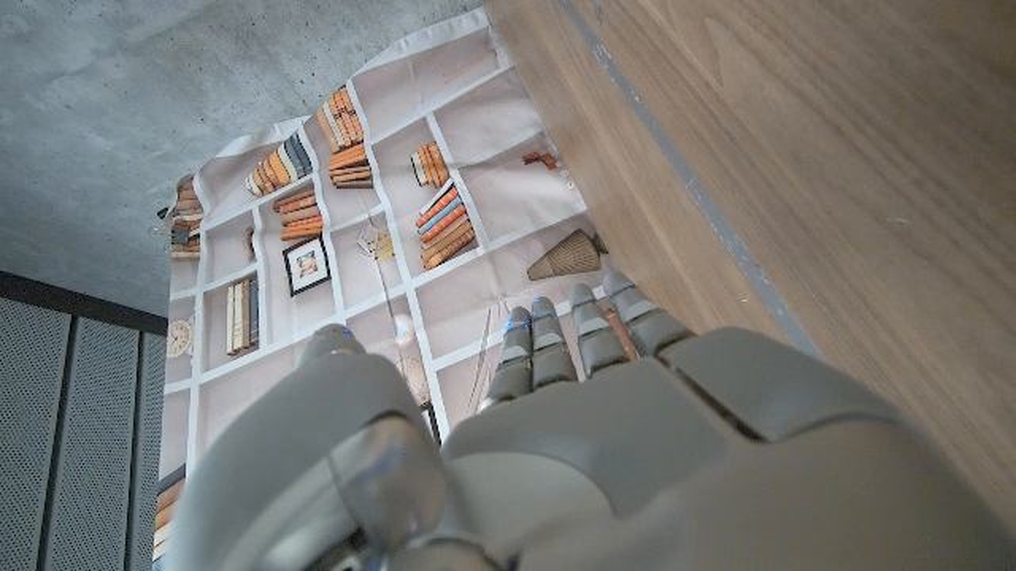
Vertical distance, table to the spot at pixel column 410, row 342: 36.2 centimetres
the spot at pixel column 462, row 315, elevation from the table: 26.4 centimetres
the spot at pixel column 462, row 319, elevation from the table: 26.6 centimetres
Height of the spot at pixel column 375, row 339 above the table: 42.4 centimetres
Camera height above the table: 17.5 centimetres
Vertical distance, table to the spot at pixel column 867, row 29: 0.0 centimetres
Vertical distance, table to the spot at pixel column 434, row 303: 30.4 centimetres
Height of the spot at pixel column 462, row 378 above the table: 29.3 centimetres
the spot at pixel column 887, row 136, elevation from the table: 0.0 centimetres
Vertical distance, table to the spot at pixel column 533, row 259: 11.8 centimetres
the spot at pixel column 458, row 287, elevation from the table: 25.6 centimetres
